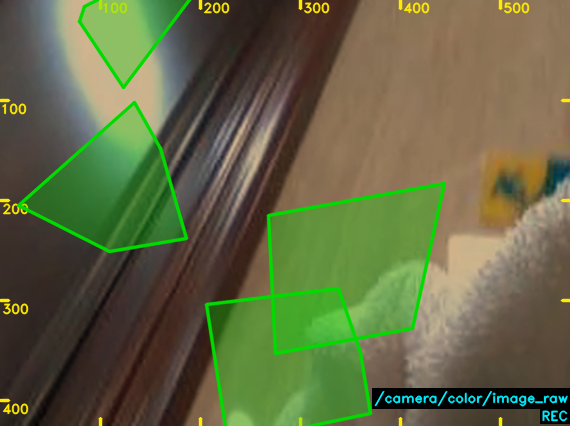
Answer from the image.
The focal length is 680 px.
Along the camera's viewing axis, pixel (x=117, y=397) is 46 cm out.
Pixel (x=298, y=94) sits 62 cm from the camera.
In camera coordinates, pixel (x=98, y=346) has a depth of 66 cm.
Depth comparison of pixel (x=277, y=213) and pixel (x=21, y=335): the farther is pixel (x=21, y=335).
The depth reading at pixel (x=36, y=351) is 68 cm.
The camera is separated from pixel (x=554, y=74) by 61 cm.
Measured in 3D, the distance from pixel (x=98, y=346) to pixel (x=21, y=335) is 9 cm.
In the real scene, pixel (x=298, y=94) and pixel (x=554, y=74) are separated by 24 cm, point to point.
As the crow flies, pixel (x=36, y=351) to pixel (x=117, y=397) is 25 cm.
